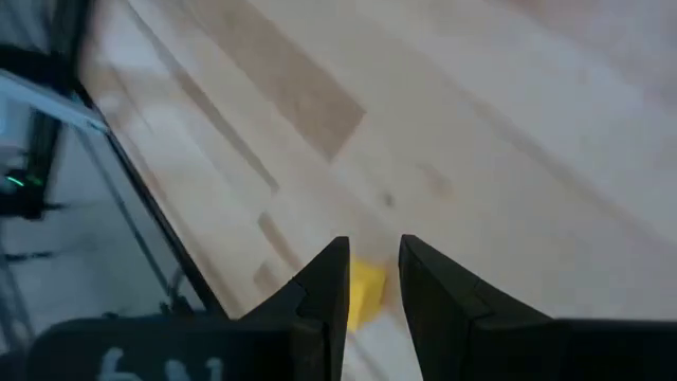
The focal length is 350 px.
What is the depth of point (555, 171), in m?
0.168
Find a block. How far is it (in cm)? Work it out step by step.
Position in the image: (366, 293)
Edges: (367, 321), (369, 260)
Apparent span = √((369 − 367)² + (321 − 260)²) = 61 px
True span ≈ 4.0 cm
Distance from the camera = focal length × true span ÷ apparent span = 350 × 4.0 ÷ 61 = 23.0 cm
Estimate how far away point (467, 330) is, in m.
0.061
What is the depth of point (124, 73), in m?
0.412
